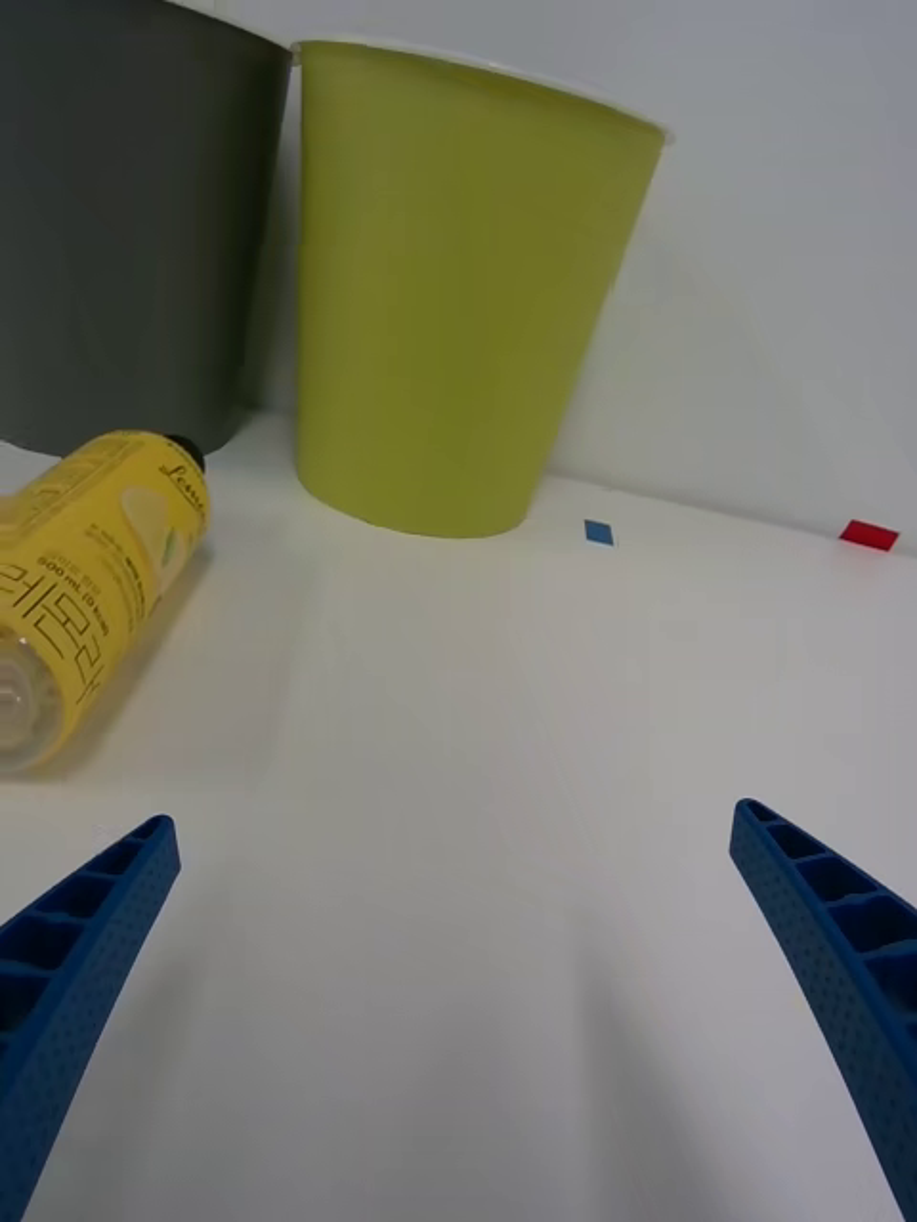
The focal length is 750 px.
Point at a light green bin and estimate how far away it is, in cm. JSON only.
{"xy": [453, 270], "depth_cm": 36.4}
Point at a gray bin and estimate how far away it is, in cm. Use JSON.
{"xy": [134, 180], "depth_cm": 36.7}
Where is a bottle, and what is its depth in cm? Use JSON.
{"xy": [85, 558], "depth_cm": 23.5}
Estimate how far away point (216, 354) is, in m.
0.46
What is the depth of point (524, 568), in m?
0.44
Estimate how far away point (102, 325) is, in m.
0.40
